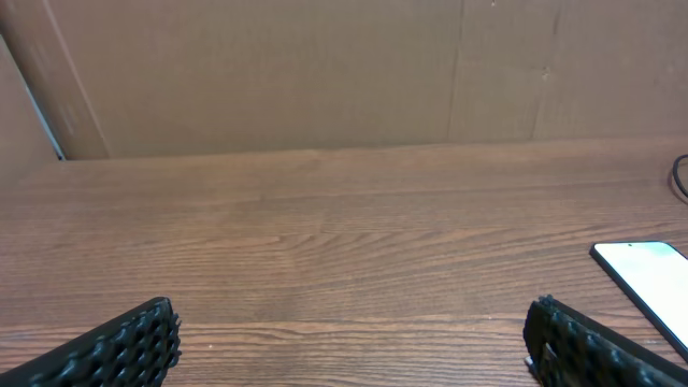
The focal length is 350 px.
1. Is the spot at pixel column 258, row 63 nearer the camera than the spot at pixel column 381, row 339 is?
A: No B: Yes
A
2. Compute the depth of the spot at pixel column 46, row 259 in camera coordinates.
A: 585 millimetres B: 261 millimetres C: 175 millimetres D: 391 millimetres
D
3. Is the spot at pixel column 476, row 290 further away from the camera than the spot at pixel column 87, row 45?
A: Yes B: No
B
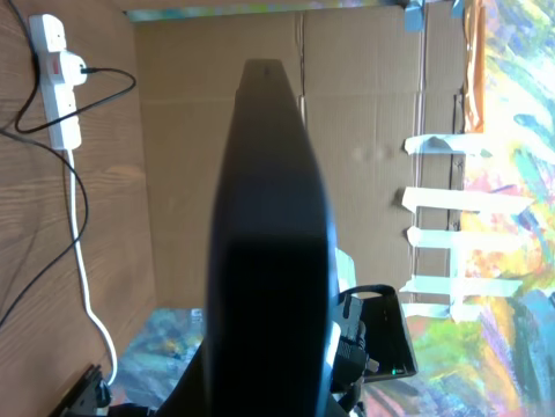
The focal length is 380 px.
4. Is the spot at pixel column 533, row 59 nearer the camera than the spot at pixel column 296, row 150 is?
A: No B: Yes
A
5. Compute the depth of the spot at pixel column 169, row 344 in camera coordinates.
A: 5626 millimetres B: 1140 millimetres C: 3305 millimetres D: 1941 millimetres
B
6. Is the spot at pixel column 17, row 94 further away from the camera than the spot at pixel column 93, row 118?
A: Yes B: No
B
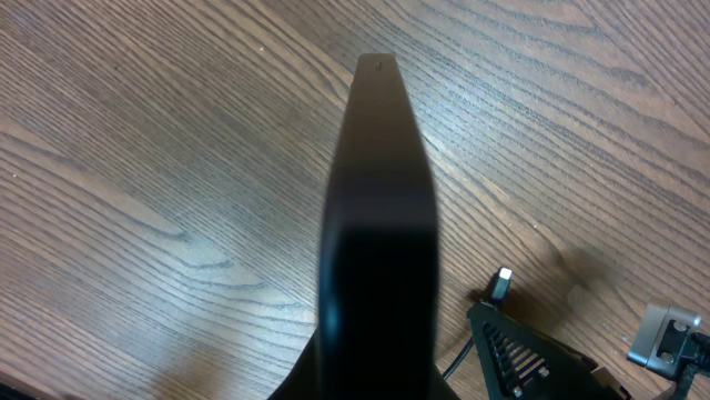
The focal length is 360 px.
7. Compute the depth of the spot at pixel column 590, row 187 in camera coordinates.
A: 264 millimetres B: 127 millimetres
A
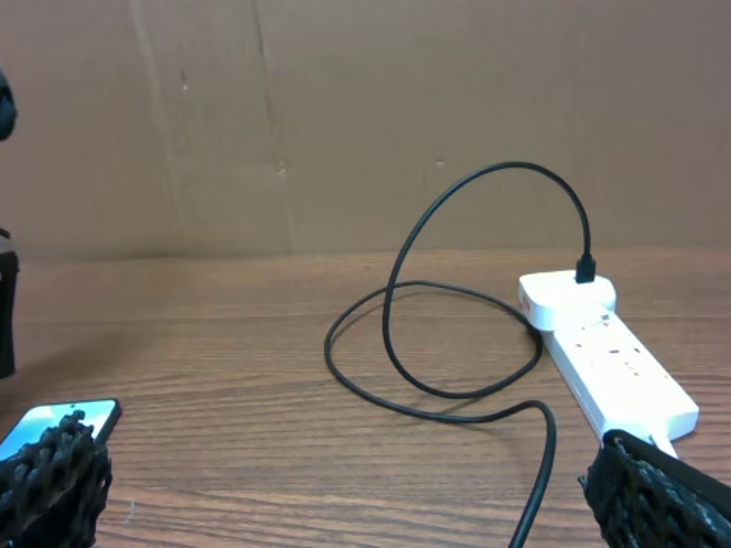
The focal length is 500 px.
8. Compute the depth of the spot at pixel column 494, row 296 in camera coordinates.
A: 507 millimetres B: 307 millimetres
A
